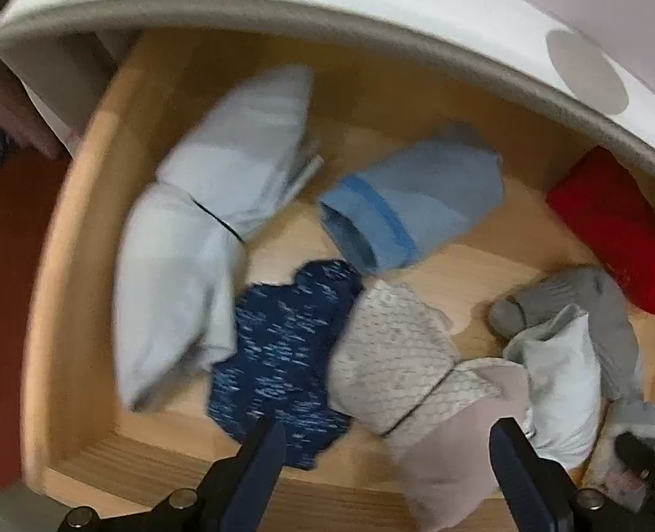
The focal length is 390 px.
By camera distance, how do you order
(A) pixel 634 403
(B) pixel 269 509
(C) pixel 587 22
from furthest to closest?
(A) pixel 634 403
(B) pixel 269 509
(C) pixel 587 22

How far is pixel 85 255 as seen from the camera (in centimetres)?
14.4

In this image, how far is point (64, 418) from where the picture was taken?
13.6 cm

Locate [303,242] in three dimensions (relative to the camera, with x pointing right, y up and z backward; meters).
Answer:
(-0.013, 0.013, -0.208)

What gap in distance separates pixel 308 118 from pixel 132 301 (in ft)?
0.467

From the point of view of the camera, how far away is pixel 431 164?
17.4 centimetres

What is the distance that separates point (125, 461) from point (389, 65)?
0.280m

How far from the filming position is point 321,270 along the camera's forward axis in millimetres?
186

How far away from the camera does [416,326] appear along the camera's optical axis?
0.167 meters

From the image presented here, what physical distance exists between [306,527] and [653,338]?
282 mm

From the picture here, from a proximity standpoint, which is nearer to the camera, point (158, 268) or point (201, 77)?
point (158, 268)

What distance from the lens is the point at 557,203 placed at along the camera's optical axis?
213 millimetres

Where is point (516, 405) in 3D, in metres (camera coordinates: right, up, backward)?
(0.081, -0.059, -0.143)

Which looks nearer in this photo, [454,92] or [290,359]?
[290,359]

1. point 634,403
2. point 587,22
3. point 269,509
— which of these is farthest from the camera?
point 634,403

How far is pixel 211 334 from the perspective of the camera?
0.527ft

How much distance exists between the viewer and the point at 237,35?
22.7 centimetres

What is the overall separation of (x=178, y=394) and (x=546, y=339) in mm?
191

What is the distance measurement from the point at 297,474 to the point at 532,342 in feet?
0.469

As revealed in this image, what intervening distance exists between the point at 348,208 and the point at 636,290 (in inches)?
7.65

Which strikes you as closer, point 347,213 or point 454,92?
point 347,213

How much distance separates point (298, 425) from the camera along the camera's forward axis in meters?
0.166

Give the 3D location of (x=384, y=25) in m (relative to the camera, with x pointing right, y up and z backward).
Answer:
(0.011, 0.056, -0.076)
